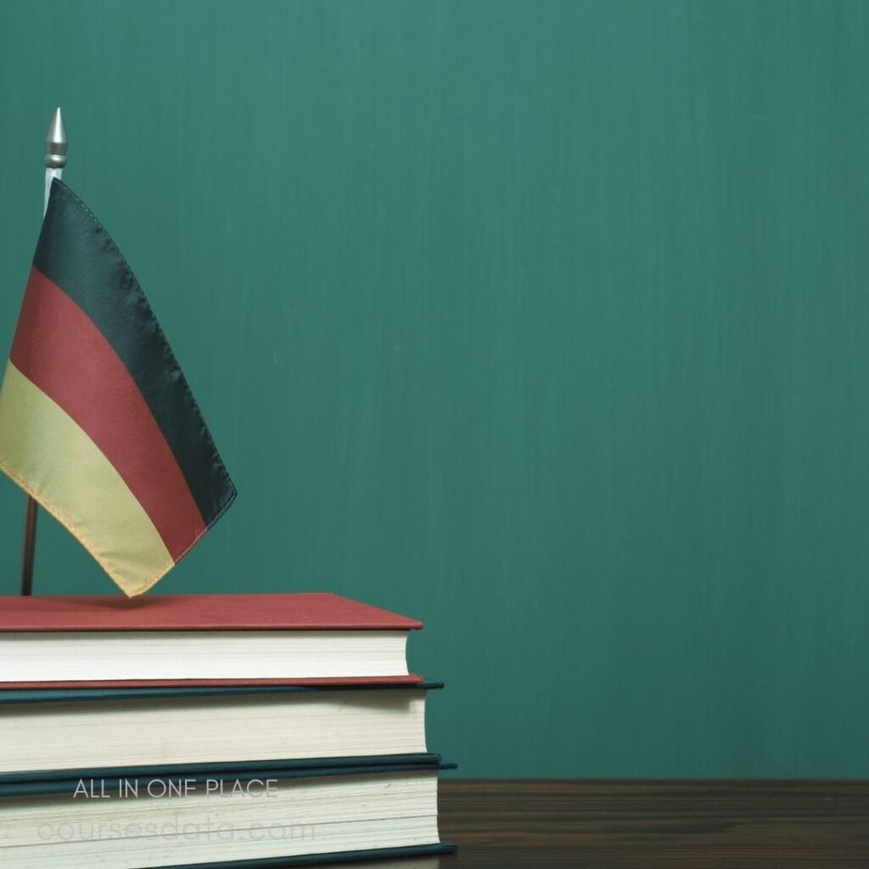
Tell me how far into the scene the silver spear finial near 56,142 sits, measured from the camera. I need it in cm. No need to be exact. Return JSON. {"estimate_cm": 65}
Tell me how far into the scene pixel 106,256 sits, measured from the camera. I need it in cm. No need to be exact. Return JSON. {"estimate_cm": 61}
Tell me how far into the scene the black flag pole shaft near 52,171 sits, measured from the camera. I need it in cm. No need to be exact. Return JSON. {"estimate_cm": 65}
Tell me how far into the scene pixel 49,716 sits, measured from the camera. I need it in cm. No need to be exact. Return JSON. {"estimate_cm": 52}
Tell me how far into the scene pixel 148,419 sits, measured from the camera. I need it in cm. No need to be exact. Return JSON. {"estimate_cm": 61}
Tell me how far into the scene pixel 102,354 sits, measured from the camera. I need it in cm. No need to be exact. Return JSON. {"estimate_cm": 61}
